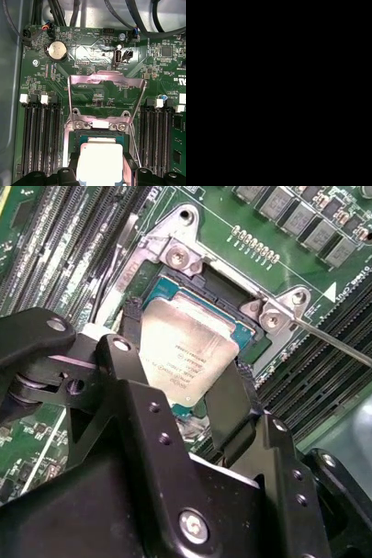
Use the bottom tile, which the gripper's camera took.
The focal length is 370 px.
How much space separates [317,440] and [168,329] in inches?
4.02

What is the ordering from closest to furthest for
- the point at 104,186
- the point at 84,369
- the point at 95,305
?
the point at 84,369 < the point at 104,186 < the point at 95,305

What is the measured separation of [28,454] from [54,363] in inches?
4.79

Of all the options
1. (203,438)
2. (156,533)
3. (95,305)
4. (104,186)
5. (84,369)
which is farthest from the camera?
(203,438)

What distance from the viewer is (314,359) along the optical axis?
169mm

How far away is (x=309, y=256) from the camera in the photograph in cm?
14.4

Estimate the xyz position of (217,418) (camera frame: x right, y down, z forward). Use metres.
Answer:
(0.012, 0.018, 0.147)

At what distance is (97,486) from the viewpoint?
0.219 ft

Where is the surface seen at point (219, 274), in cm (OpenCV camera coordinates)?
(1.3, -3.8, 14.5)

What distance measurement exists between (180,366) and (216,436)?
0.033 metres

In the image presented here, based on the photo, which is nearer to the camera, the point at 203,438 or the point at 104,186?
the point at 104,186

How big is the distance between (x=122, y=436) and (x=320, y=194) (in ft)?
0.364

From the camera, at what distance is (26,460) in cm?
19.8

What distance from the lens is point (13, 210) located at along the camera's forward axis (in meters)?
0.110

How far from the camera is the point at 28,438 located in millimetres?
190

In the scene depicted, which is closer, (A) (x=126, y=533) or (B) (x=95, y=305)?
(A) (x=126, y=533)

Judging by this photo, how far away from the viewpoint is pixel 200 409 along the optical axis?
0.179 m

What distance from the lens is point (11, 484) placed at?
8.14 inches

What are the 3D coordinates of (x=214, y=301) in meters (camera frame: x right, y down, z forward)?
(0.011, -0.029, 0.150)

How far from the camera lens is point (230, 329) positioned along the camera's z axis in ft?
0.497

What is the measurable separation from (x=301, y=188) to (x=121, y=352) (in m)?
0.087

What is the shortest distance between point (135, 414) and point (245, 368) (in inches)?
3.24

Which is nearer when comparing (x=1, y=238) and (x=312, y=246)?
(x=1, y=238)
